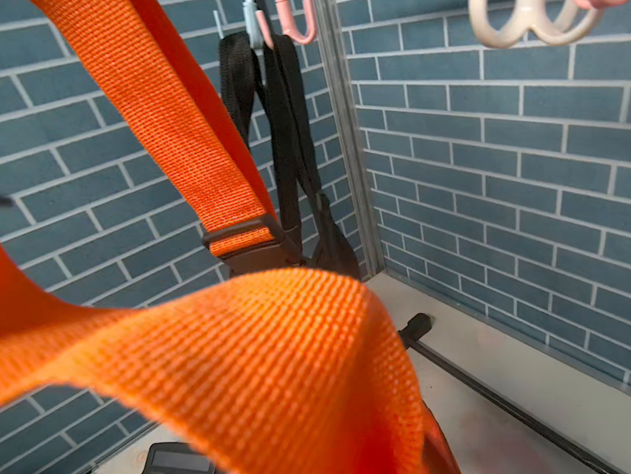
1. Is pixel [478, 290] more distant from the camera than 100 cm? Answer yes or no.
no
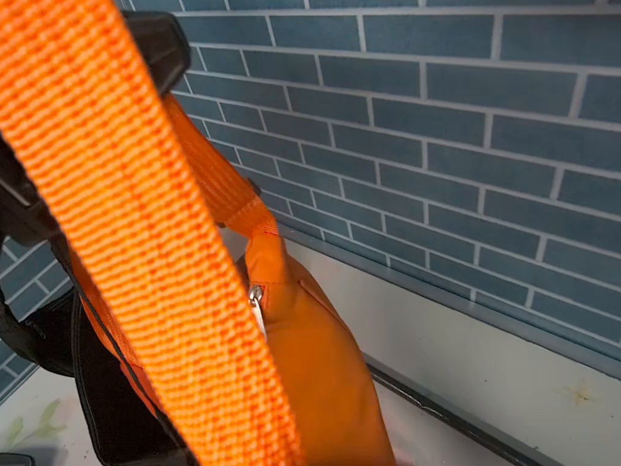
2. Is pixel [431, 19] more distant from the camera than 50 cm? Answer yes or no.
no
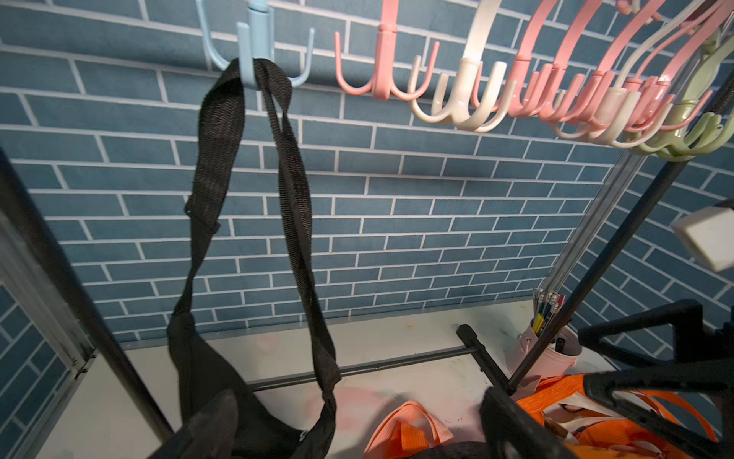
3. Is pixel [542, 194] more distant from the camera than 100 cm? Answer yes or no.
no
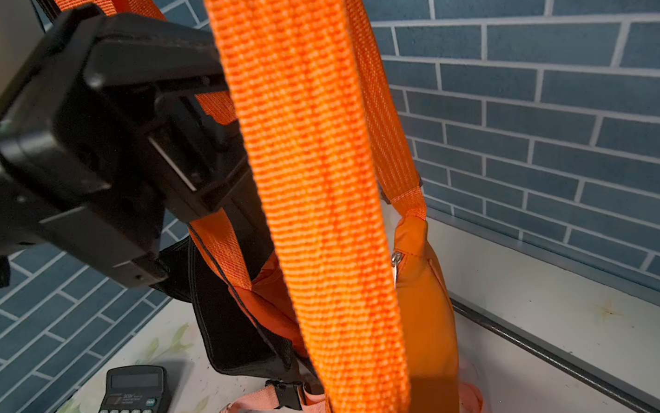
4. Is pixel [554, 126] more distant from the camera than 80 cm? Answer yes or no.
no
